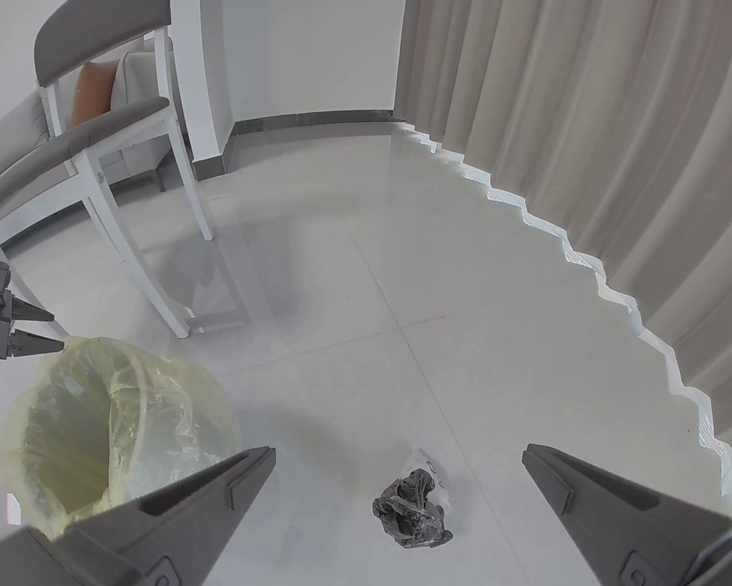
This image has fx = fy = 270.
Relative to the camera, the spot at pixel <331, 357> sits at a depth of 51 centimetres.
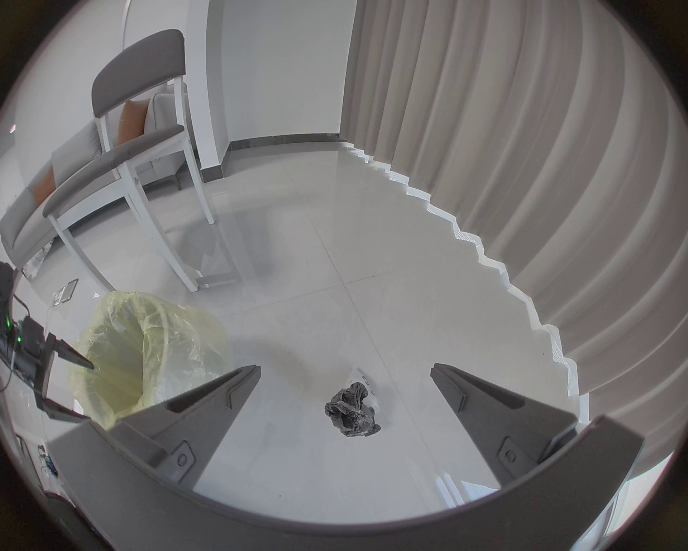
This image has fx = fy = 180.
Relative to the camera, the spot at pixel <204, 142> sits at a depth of 80 centimetres.
